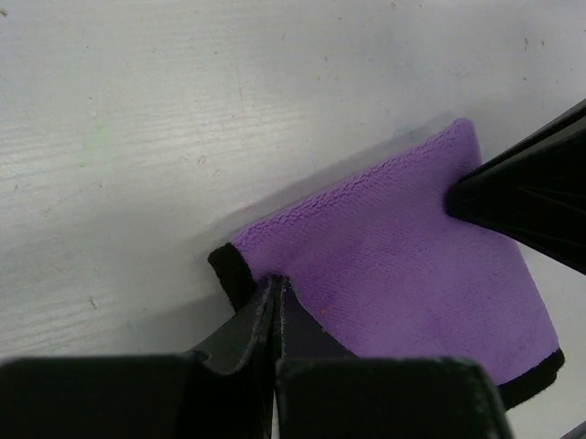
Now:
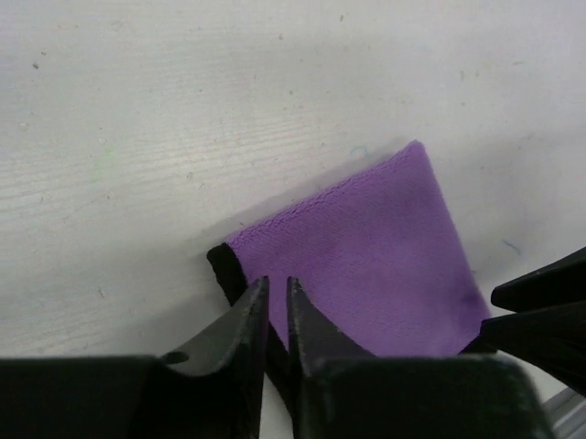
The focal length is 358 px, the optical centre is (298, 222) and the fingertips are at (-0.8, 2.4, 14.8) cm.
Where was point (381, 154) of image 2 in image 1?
[427, 135]
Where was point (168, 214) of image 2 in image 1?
[173, 207]
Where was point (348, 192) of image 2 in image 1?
[381, 182]
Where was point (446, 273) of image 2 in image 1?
[499, 272]
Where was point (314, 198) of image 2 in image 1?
[340, 189]
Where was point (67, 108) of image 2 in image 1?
[45, 69]
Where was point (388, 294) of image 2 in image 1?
[427, 300]
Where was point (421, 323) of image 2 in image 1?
[465, 336]
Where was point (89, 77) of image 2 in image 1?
[73, 28]
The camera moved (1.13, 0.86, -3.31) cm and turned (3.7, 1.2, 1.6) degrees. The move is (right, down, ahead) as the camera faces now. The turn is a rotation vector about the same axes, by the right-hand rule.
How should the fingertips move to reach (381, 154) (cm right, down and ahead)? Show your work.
Same point in image 1: (427, 135)
Lens distortion: small
Without the rotation = (427, 135) rotated by (-3.7, -1.2, -1.6) degrees = (415, 156)
Disparity in x = 415 − 381 = 34 px
Pixels from centre = 415 − 298 = 117 px
Depth = (focal length × move right − pixels from centre × move ahead) / disparity = (358 × 1.13 − 117 × (-3.31)) / 34 = (404.54 − (-387.27)) / 34 = 791.81 / 34 = 23.3 cm
Right of the camera = (x − centre x) × depth / focal length = (381 − 298) × 23.3 / 358 = 5.4 cm
Down from the camera = (y − centre y) × depth / focal length = (154 − 222) × 23.3 / 358 = -4.4 cm
From the fingertips = (right, down, depth) − fingertips = (5.4, -4.4, 23.3) − (-0.8, 2.4, 14.8) = (6.2, -6.8, 8.5) cm
Would the fingertips close on that exact spot? no
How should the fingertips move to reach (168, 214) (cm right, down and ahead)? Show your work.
Same point in image 1: (173, 207)
Lens distortion: small
Without the rotation = (173, 207) rotated by (-3.7, -1.2, -1.6) degrees = (165, 234)
Disparity in y = 234 − 214 = 20 px
Pixels from centre = 234 − 222 = 12 px
Depth = (focal length × move down − pixels from centre × move ahead) / disparity = (358 × 0.86 − 12 × (-3.31)) / 20 = (307.88 − (-39.72)) / 20 = 347.6 / 20 = 17.4 cm
Right of the camera = (x − centre x) × depth / focal length = (168 − 298) × 17.4 / 358 = -6.3 cm
Down from the camera = (y − centre y) × depth / focal length = (214 − 222) × 17.4 / 358 = -0.4 cm
From the fingertips = (right, down, depth) − fingertips = (-6.3, -0.4, 17.4) − (-0.8, 2.4, 14.8) = (-5.5, -2.8, 2.6) cm
Would the fingertips close on that exact spot? no
